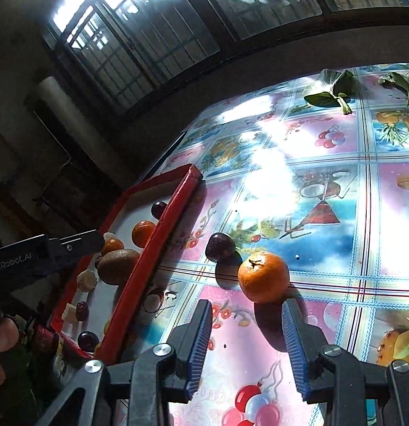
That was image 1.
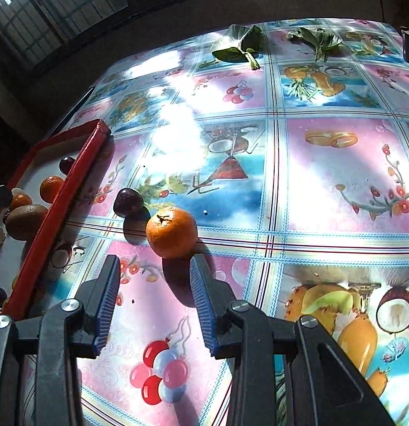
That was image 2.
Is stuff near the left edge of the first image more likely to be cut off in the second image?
yes

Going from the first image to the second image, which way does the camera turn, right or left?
right

